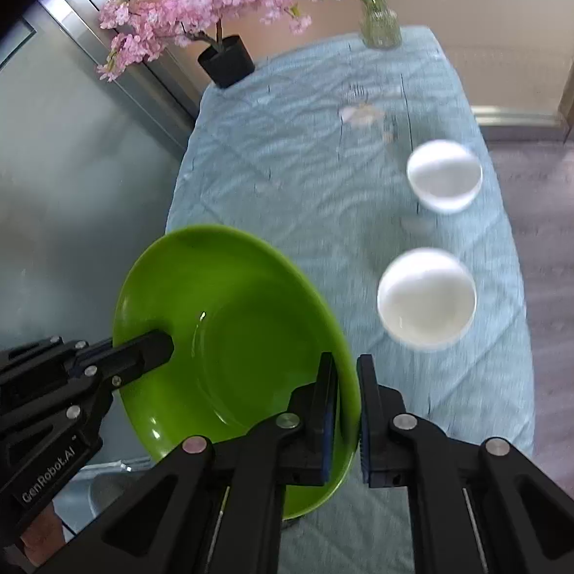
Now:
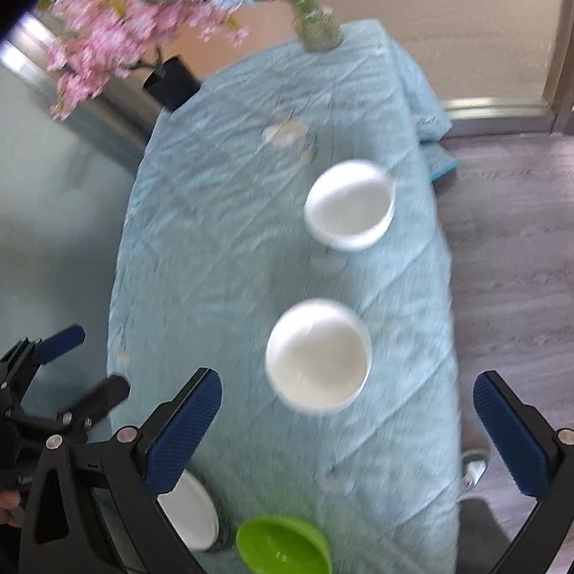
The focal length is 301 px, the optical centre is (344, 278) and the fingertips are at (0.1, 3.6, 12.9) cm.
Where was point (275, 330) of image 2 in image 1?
[386, 276]
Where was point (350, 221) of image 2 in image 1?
[444, 188]
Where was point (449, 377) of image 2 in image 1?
[525, 322]
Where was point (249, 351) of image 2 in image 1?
[341, 304]
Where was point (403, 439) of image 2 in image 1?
[493, 377]
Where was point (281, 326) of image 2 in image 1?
[392, 272]
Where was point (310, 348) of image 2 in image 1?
[420, 293]
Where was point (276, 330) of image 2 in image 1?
[387, 276]
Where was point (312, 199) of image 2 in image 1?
[411, 167]
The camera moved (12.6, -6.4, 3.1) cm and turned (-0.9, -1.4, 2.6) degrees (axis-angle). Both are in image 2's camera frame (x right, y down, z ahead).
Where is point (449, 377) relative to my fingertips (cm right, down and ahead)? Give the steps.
In image 1: (525, 322)
Lens distortion: too large to triangulate
Estimated depth ≈ 28.7 cm
Right of the camera ≈ 10.9 cm
Down from the camera ≈ 10.2 cm
From the fingertips = (right, down, depth) − fingertips = (10.9, 10.2, 28.7) − (0.1, 3.6, 12.9) = (10.8, 6.6, 15.8) cm
Would closing now pinch that exact spot? no
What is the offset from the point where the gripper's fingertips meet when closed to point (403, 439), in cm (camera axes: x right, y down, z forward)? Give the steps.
In image 1: (493, 377)
Lens distortion: too large to triangulate
Estimated depth ≈ 27.6 cm
Right of the camera ≈ 6.1 cm
Down from the camera ≈ 16.7 cm
From the fingertips = (right, down, depth) − fingertips = (6.1, 16.7, 27.6) − (0.1, 3.6, 12.9) = (6.0, 13.1, 14.7) cm
Would closing now pinch that exact spot? no
